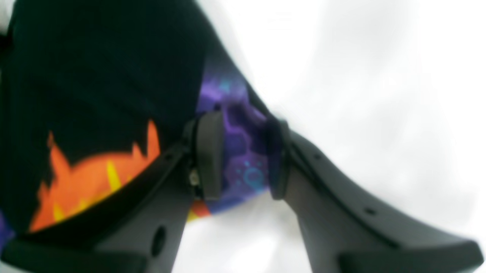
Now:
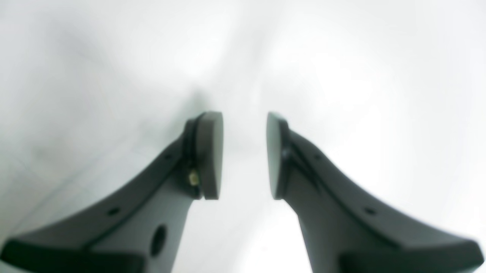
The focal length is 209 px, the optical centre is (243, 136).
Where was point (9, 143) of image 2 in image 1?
out of view
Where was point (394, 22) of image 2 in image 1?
out of view
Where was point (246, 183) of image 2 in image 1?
[205, 232]
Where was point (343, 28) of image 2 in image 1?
out of view
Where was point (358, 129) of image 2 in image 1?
[407, 157]
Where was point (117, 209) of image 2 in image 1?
on the gripper
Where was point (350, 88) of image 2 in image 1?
[393, 83]
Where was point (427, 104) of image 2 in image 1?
out of view
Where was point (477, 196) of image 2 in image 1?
out of view
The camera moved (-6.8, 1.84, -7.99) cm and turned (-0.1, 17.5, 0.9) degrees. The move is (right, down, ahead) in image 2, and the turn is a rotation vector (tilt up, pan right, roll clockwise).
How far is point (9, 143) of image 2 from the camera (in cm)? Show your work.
Same point in image 1: out of view, so can't triangulate
Depth ≈ 19.3 cm
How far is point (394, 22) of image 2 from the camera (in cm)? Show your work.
Same point in image 1: out of view, so can't triangulate
Depth ≈ 23.4 cm
